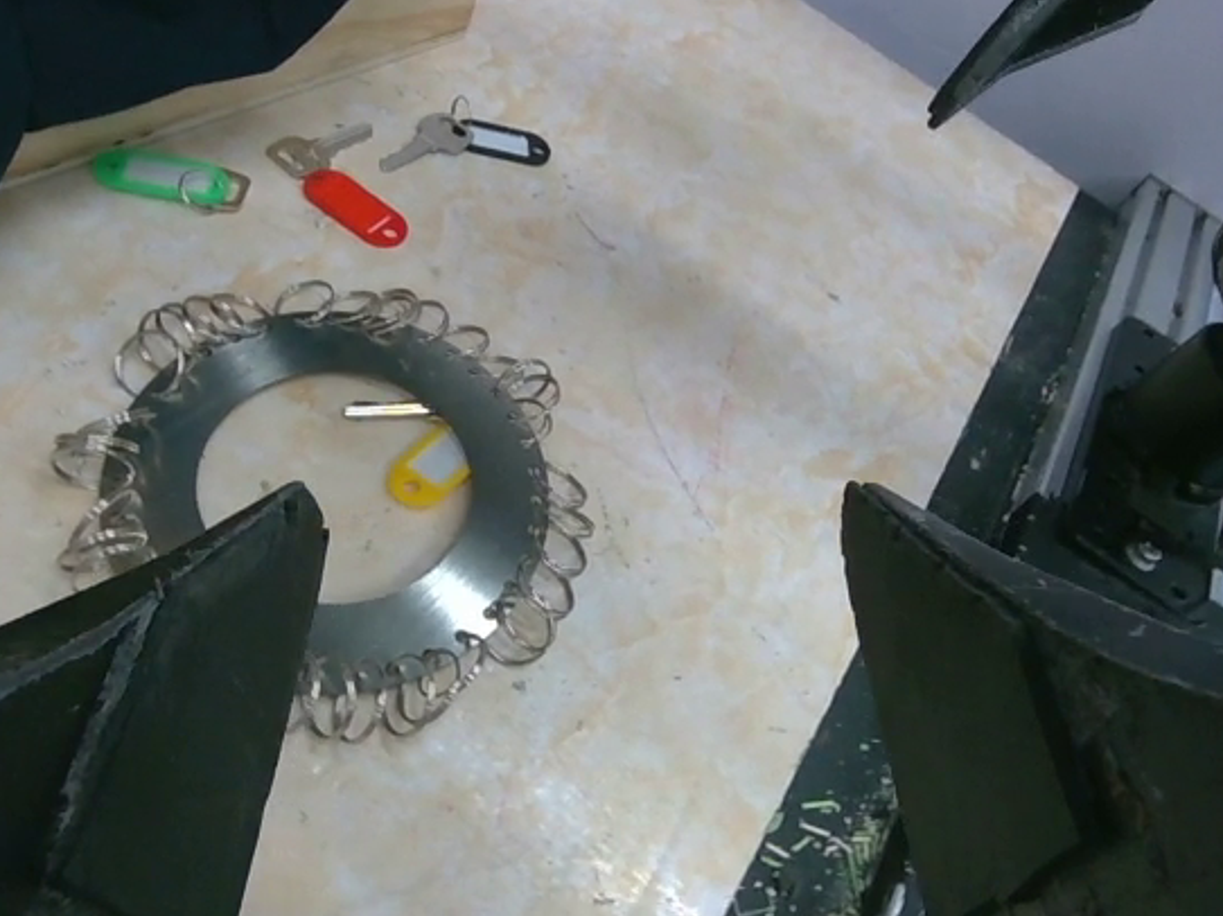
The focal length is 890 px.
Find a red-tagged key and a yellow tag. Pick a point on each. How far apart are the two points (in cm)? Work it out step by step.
Red-tagged key: pixel (332, 190), depth ≈ 36.5 cm
Yellow tag: pixel (434, 465), depth ≈ 30.3 cm
Offset across the image ≈ 12.1 cm
Depth offset = 36.5 − 30.3 = 6.2 cm
Total distance = √(offset across the image² + depth offset²) = √(12.1² + 6.2²) = 13.6 cm
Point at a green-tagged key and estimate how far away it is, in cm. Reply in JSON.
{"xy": [197, 183], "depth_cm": 34.2}
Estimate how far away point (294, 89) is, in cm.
39.9
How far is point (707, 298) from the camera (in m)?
0.41
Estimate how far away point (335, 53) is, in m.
0.40
